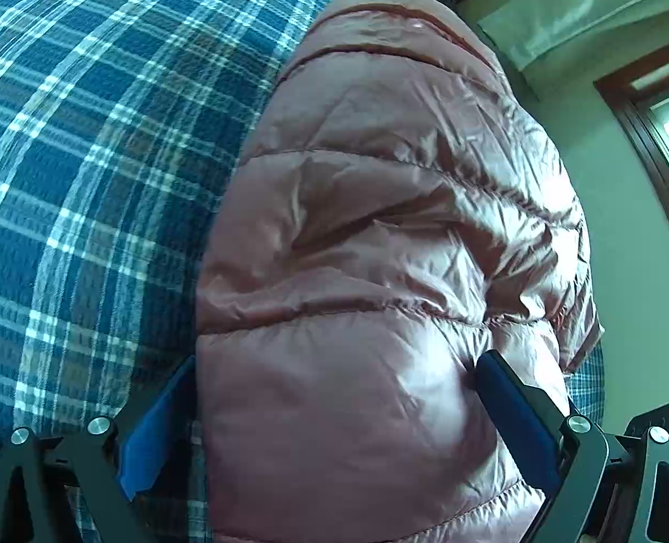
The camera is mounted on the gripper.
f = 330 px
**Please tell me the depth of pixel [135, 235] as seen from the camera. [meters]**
From where the picture was taken, pixel [135, 235] is about 0.102 m away.

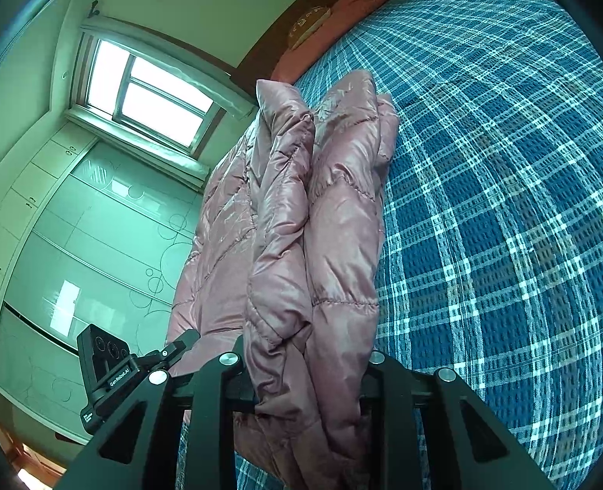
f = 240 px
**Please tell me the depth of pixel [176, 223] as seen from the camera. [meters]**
From where the picture was taken, pixel [176, 223] is about 2.045 m away.

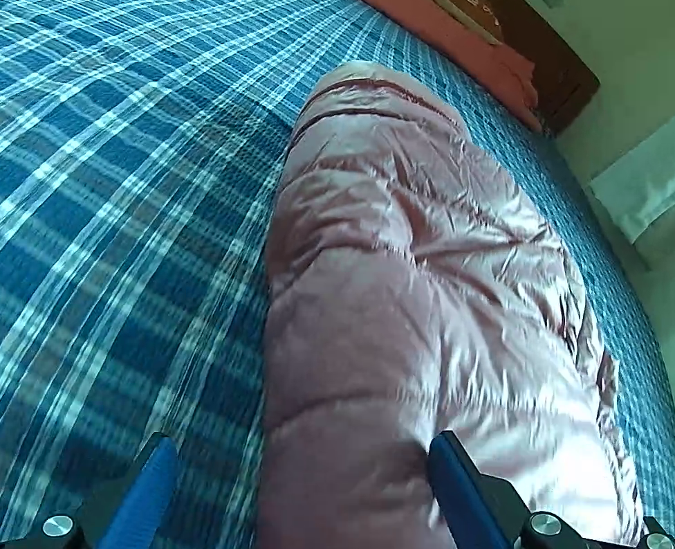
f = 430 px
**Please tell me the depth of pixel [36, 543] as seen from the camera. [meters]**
From where the picture was taken, pixel [36, 543] is about 0.052 m away.

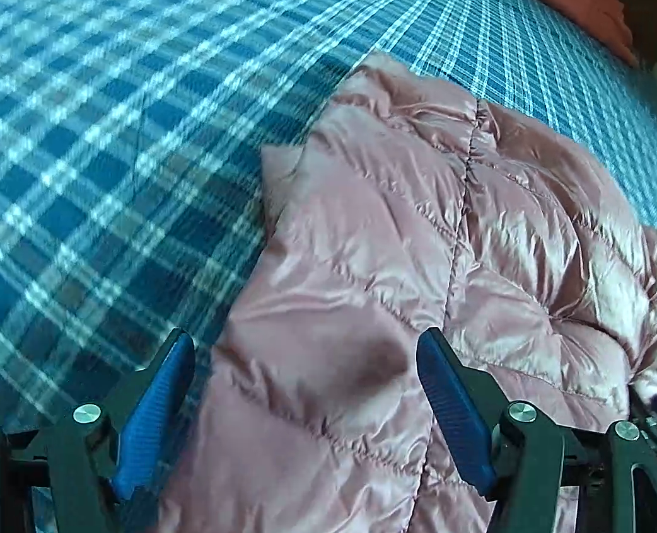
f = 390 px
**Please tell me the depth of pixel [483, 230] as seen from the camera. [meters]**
From where the picture was taken, pixel [483, 230] is about 0.185 m away.

